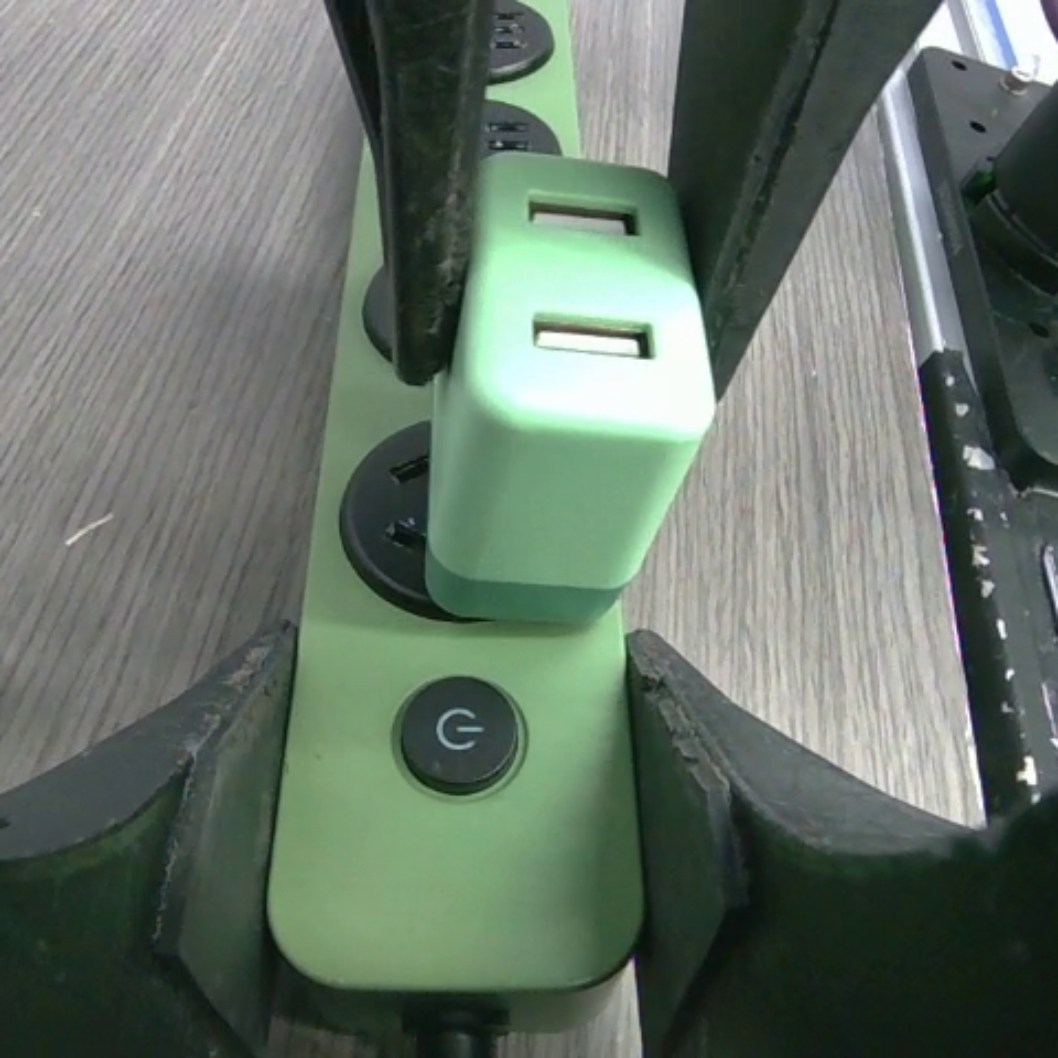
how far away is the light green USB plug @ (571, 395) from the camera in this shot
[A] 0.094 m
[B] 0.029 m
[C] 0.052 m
[A] 0.094 m
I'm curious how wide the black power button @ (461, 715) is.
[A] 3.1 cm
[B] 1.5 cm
[B] 1.5 cm
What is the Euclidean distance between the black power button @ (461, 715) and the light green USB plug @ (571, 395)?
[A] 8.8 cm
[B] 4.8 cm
[B] 4.8 cm
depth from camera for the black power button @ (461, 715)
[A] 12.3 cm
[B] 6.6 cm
[A] 12.3 cm
